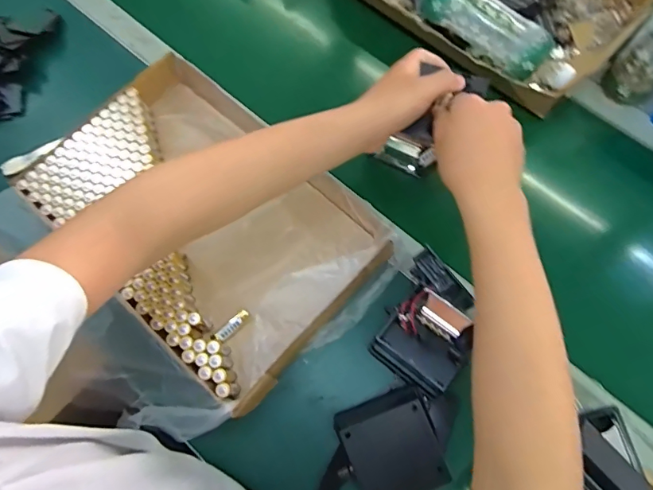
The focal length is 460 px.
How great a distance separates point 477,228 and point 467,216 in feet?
0.048

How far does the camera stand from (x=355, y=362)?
0.503 metres

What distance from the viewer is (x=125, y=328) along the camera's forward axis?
0.473 metres

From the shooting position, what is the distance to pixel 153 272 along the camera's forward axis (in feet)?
1.632

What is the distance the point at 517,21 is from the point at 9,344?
0.627 m

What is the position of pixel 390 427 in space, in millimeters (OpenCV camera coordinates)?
(62, 175, 439)

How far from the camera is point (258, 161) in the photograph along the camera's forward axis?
1.371 ft

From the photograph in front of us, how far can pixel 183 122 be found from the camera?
620mm

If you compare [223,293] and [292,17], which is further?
[292,17]

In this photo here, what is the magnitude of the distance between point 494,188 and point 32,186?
0.511 m

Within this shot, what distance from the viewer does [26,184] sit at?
536 mm

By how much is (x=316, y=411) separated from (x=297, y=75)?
93.9 cm

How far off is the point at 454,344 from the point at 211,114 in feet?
1.398

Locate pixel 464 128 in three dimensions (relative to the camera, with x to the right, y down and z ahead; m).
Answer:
(0.128, -0.108, 0.422)

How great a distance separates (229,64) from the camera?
48.04 inches

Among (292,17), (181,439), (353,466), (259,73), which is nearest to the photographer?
(353,466)

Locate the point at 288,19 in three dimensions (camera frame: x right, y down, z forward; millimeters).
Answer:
(-92, -545, 1105)

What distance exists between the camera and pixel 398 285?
0.520m

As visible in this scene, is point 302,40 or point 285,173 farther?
point 302,40

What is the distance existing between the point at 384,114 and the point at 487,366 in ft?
0.812

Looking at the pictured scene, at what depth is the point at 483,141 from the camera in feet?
1.361

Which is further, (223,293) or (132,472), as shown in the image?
(223,293)

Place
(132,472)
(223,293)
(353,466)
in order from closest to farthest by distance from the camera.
(132,472)
(353,466)
(223,293)
